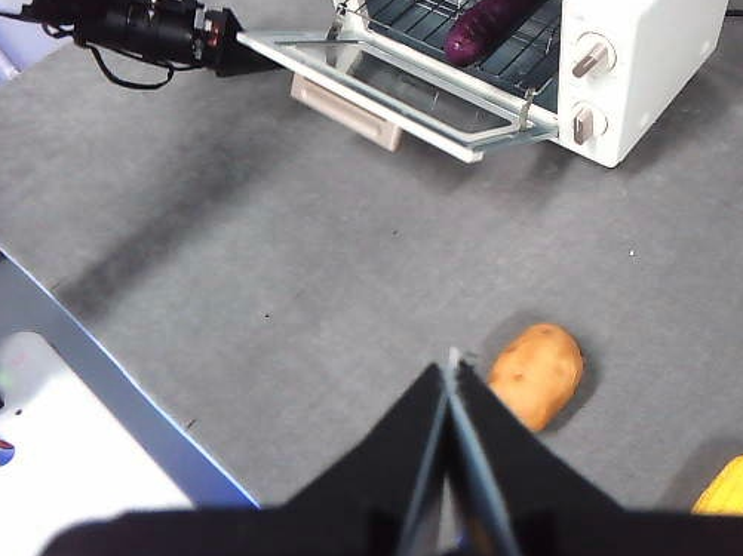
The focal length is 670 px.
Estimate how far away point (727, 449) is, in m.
0.508
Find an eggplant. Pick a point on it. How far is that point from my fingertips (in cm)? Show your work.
Where the fingertips would meet: pixel (450, 378), depth ≈ 13.4 cm
Eggplant: pixel (494, 18), depth ≈ 65.3 cm
Ahead = object depth - fingertip depth = 65.3 - 13.4 = 51.9 cm
Right of the fingertips ≈ 4.3 cm
Down from the fingertips ≈ -25.2 cm
Distance = √(ahead² + right² + down²) = √(51.9² + 4.3² + (-25.2)²) = 57.9 cm
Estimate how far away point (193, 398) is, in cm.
57.1
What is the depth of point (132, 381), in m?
0.587
